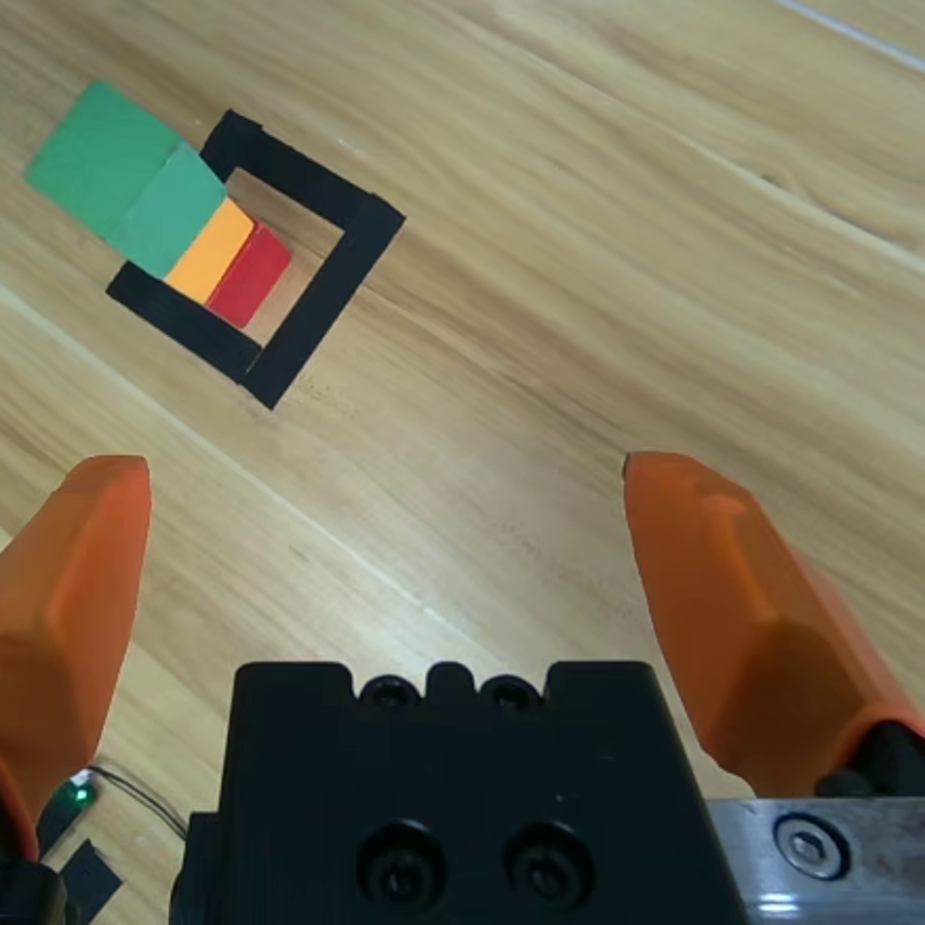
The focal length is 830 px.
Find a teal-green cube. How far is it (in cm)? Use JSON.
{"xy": [106, 154], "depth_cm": 25.7}
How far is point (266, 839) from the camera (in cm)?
6.8
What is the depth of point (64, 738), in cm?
10.5
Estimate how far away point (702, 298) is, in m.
0.327
